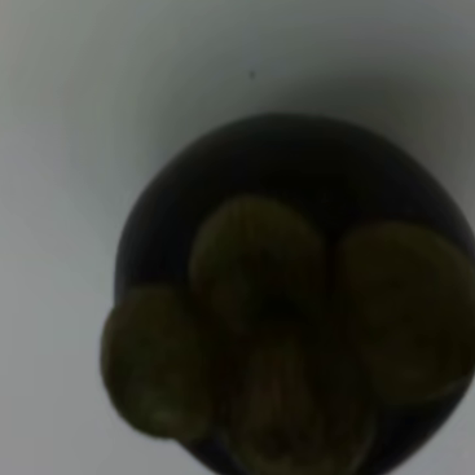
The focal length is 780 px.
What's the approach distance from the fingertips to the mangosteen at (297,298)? about 0.010 m
